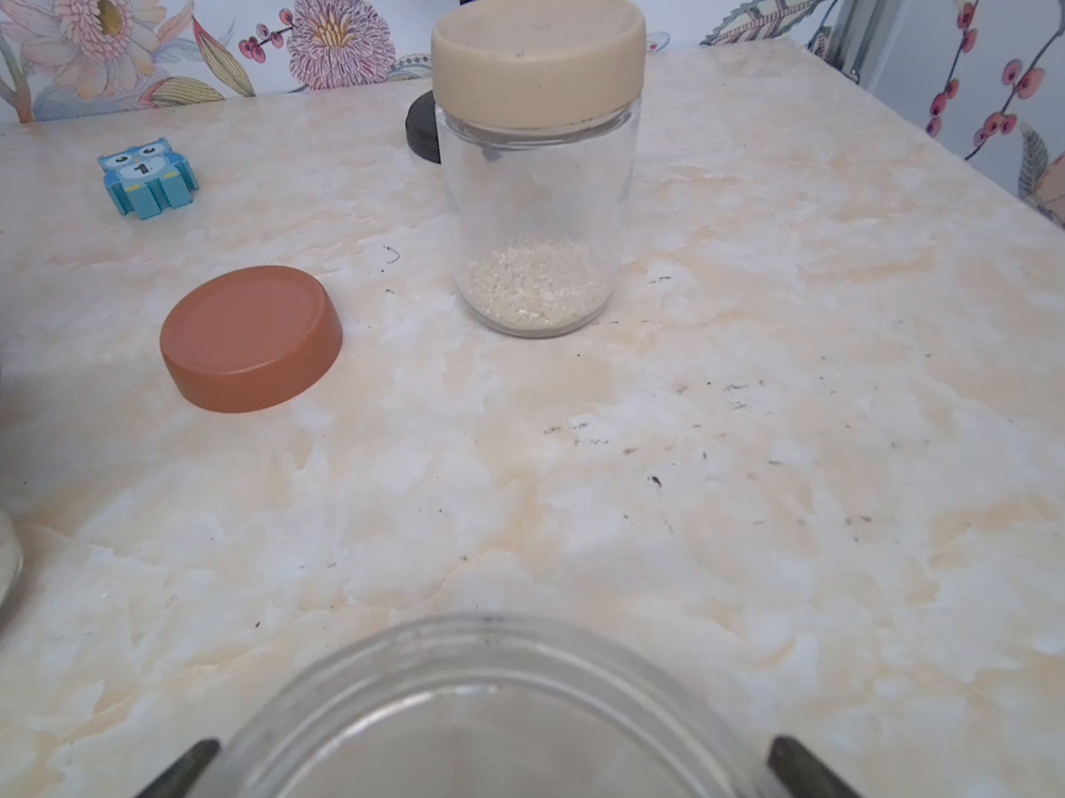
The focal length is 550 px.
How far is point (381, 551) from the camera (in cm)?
20.8
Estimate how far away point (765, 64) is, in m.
0.48
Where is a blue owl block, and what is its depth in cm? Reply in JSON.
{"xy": [150, 181], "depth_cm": 36.4}
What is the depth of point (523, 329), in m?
0.27
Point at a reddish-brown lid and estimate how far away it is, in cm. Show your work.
Pixel: (253, 334)
Opposite edges: (170, 372), (332, 305)
Span in the image = √((332 - 170)² + (372 - 305)²) = 175 px
Actual span ≈ 7.9 cm
Depth = focal length × actual span / span in the image = 550 × 7.9 / 175 = 24.8 cm
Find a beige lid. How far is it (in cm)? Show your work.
Pixel: (530, 63)
Opposite edges: (432, 64), (643, 64)
Span in the image = 643 - 432 = 211 px
Actual span ≈ 7.8 cm
Depth = focal length × actual span / span in the image = 550 × 7.8 / 211 = 20.3 cm
